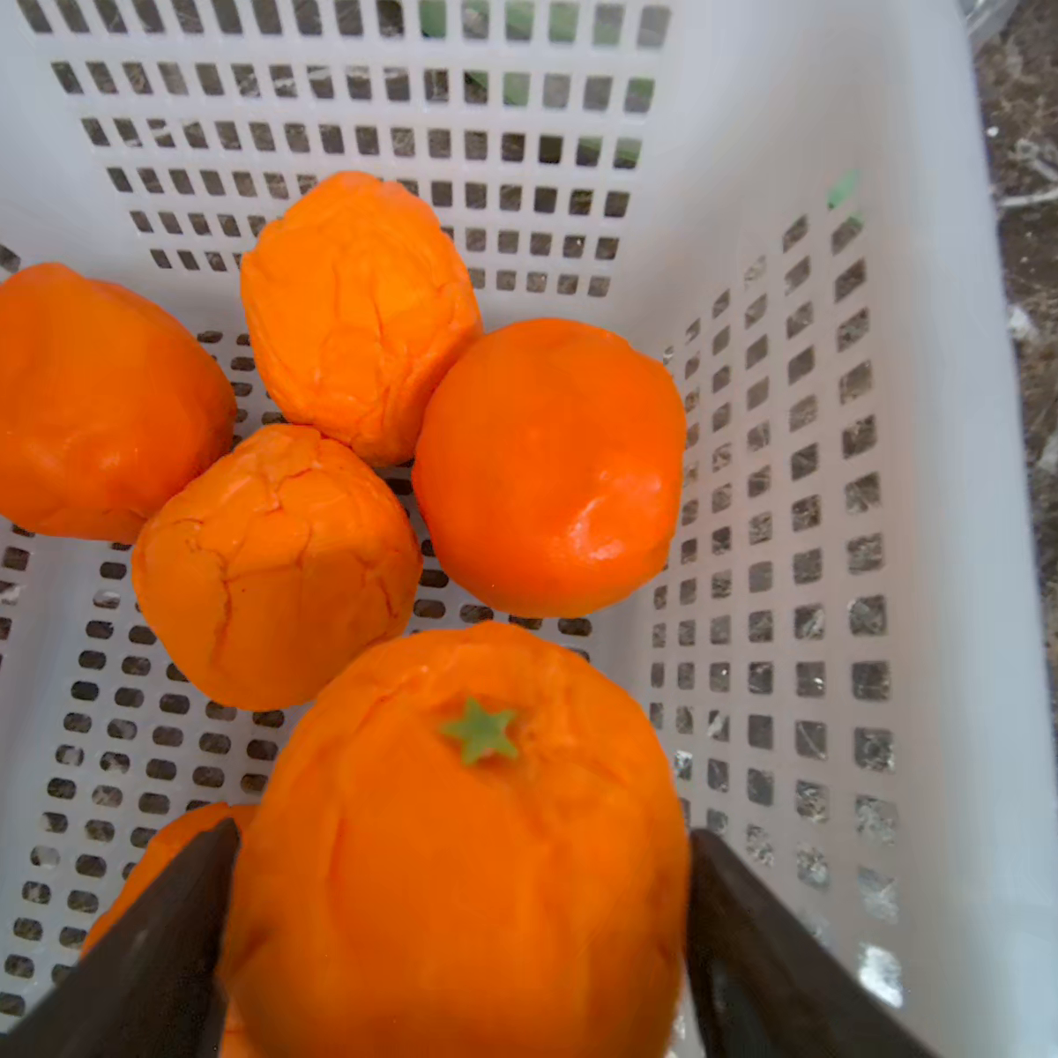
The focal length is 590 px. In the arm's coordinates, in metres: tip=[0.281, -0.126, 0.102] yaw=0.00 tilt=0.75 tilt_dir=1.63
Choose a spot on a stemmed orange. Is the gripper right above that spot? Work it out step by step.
Stemmed orange: at (463, 805)
Going straight down, the gripper lands at: (452, 861)
Offset right in the image ≈ 0.003 m
Offset up in the image ≈ 0.011 m
Image right, in the arm's axes = (cos(yaw), sin(yaw)) = (cos(0.00), sin(0.00)) = (1.000, 0.000)
Image up, in the arm's axes = (-sin(yaw), cos(yaw)) = (0.000, 1.000)
Move = offset right * image right + offset up * image up = 0.003 * (1.000, 0.000) + 0.011 * (0.000, 1.000) = (0.003, 0.011) m
Target = tip + move = (0.281, -0.126) + (0.003, 0.011) = (0.284, -0.115) m
Distance to move = sqrt(0.003^2 + 0.011^2) = 0.011 m
Lined up (within 0.02 m)? 0.011 < 0.02, so yes
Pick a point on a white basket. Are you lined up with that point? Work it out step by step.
White basket: at (803, 137)
Going straight down, the gripper lands at: (452, 861)
Offset right in the image ≈ 0.082 m
Offset up in the image ≈ 0.140 m
Image right, in the arm's axes = (cos(yaw), sin(yaw)) = (cos(0.00), sin(0.00)) = (1.000, 0.000)
Image up, in the arm's axes = (-sin(yaw), cos(yaw)) = (0.000, 1.000)
Move = offset right * image right + offset up * image up = 0.082 * (1.000, 0.000) + 0.140 * (0.000, 1.000) = (0.082, 0.140) m
Target = tip + move = (0.281, -0.126) + (0.082, 0.140) = (0.363, 0.014) m
Distance to move = sqrt(0.082^2 + 0.140^2) = 0.162 m
Lined up (within 0.02 m)? 0.162 >= 0.02, so no
